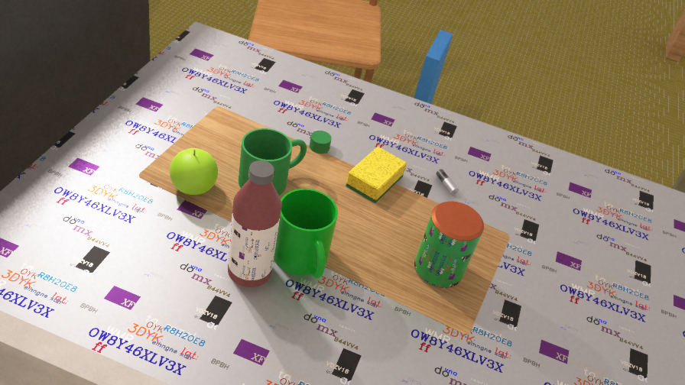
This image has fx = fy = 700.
Estimate depth: the mug at (269, 149). A rough figure will do. Answer: about 1111 mm
Estimate depth: the can at (448, 244). A rough figure will do. Answer: about 949 mm
Estimate depth: the point at (283, 203). A rough figure will do. Answer: about 969 mm
Estimate depth: the sponge at (375, 174). A rough figure will do. Answer: about 1121 mm
Estimate depth: the battery at (447, 182). A rough figure will do. Answer: about 1167 mm
Estimate depth: the point at (118, 161). A rough figure will do. Answer: about 1092 mm
What's the range from the camera to the point at (553, 289)? A rough figure will do. Answer: about 1049 mm
Is the point at (241, 266) in front of the point at (605, 250), as seen from the camera? Return a boolean. Answer: true
